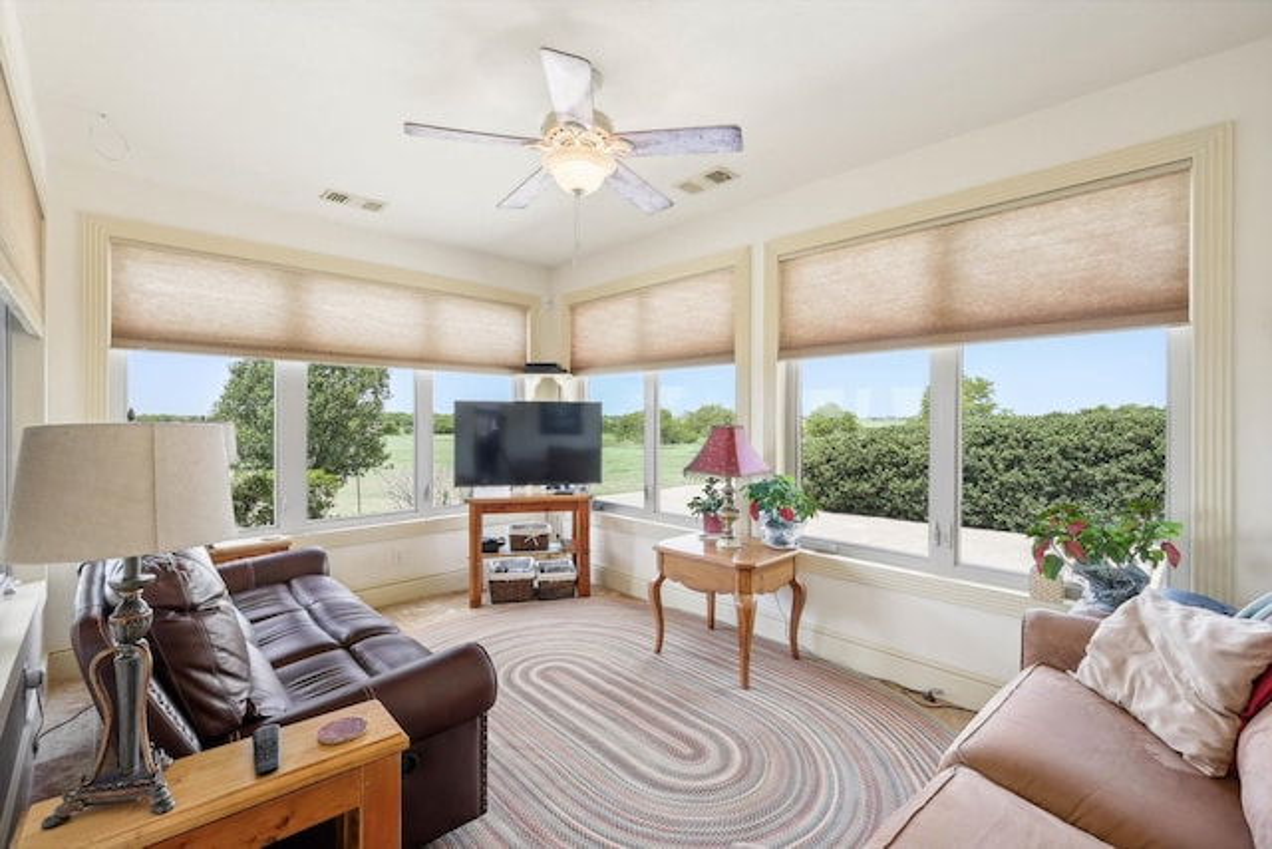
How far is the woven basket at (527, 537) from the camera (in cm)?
430.5
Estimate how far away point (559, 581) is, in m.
4.199
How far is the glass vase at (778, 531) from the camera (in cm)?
313.1
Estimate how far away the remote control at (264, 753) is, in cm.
127.2
